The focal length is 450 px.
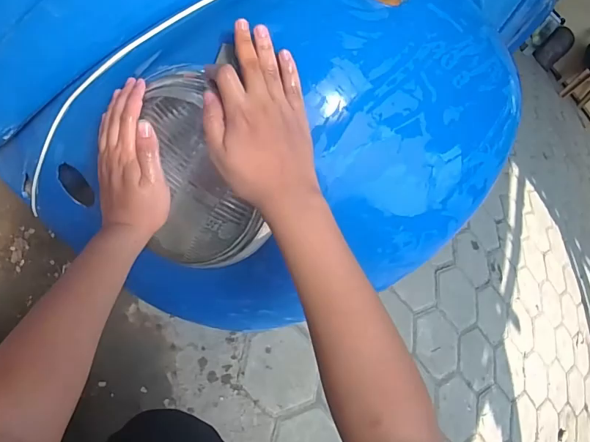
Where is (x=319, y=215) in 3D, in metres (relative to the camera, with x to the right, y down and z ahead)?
(0.022, -0.005, 0.402)

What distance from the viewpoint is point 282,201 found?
39.3 centimetres

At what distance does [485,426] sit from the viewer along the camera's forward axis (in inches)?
48.96

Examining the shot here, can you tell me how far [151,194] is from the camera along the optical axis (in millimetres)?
436

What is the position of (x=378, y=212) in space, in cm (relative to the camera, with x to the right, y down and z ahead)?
(9.4, -1.1, 49.9)

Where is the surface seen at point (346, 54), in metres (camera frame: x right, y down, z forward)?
(0.064, -0.176, 0.459)

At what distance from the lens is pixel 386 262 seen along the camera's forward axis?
0.549m

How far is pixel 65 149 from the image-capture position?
564mm

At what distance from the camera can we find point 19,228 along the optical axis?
2.846ft

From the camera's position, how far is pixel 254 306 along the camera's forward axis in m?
0.608

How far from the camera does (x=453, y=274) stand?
4.711 ft

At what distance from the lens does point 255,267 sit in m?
0.554

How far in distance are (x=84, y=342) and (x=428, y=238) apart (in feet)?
1.374
